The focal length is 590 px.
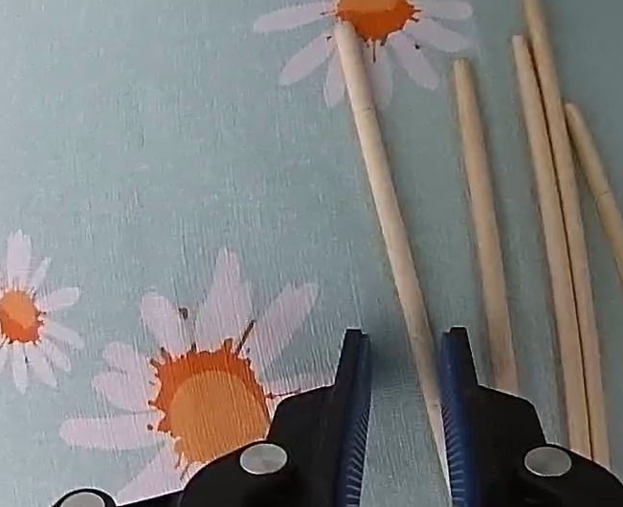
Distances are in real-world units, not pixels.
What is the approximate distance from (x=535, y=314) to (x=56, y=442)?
12.1 cm

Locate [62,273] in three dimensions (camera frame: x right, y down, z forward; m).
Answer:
(-0.061, 0.006, 0.135)

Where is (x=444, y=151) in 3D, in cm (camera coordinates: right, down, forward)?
(3.2, -2.4, 13.7)

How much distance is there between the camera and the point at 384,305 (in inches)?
5.28

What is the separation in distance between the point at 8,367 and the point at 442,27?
0.458 feet

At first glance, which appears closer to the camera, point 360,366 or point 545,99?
point 360,366

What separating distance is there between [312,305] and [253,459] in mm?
54

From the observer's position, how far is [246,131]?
0.138 meters

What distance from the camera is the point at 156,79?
13.9 cm

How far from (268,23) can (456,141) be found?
0.056 m

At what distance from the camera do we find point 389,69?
139 mm

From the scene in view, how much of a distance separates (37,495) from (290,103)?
0.384 feet

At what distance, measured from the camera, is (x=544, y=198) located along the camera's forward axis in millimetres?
135

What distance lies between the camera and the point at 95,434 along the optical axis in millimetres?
132

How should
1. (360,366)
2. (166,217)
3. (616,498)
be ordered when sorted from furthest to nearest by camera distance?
1. (166,217)
2. (360,366)
3. (616,498)

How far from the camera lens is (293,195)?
13.6 centimetres

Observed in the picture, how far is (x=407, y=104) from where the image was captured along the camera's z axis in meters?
0.138

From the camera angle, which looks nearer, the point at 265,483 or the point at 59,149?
the point at 265,483

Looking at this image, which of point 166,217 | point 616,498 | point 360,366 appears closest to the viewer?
point 616,498

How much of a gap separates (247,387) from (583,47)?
12.2 centimetres

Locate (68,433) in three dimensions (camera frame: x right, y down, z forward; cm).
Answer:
(-6.0, 4.4, 13.2)

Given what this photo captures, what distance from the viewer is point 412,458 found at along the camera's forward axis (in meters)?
0.131
